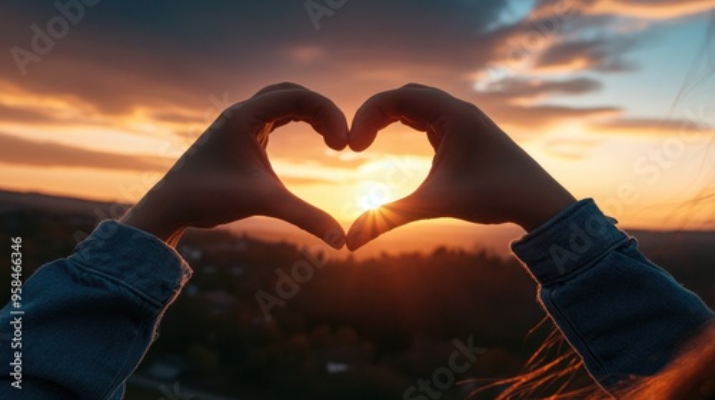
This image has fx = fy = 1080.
The distance between the camera and the denim cuff @ [133, 262] comes out to 0.781 meters.
